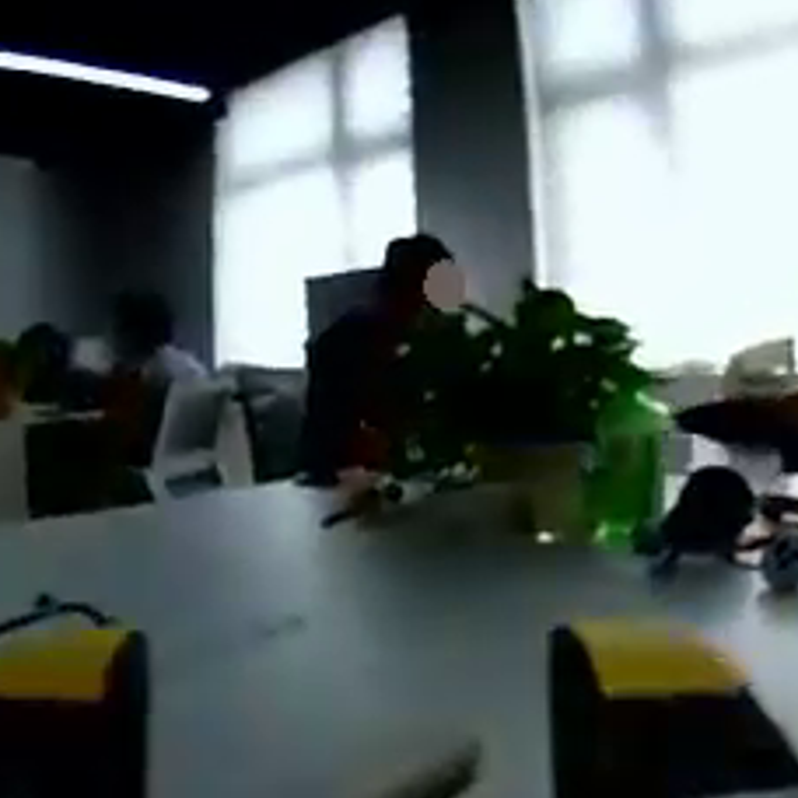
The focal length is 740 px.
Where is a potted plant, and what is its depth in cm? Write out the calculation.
Pixel: (516, 393)
Edges: (483, 477), (558, 292)
Size in pixels = sqrt((558 - 483)^2 + (477 - 292)^2) = 200 px
Physical size ≈ 28.6 cm
Depth = focal length * physical size / size in pixels = 740 * 28.6 / 200 = 105.8 cm
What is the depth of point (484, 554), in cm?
90.1
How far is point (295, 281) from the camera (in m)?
4.108
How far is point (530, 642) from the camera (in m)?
0.607
